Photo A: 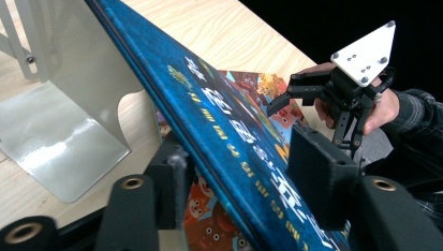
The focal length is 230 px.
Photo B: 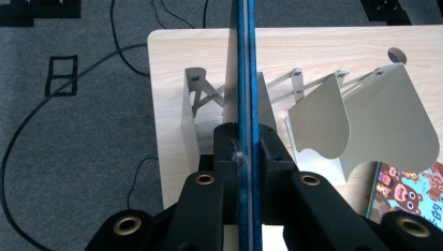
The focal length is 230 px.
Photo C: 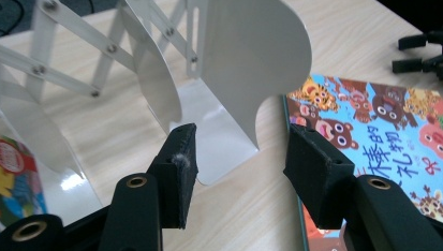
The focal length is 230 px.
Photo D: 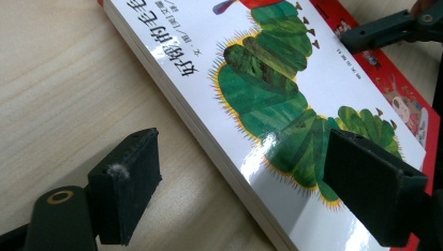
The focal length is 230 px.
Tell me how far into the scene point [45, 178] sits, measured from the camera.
approx. 0.087m
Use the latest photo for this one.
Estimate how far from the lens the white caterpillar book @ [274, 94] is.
approx. 0.121m
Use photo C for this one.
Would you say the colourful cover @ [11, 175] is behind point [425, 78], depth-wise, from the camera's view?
no
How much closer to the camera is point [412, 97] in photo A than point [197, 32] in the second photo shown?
0.099m
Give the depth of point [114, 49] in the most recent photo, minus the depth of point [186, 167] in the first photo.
0.038m
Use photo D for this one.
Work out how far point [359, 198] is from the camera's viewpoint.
approx. 0.079m
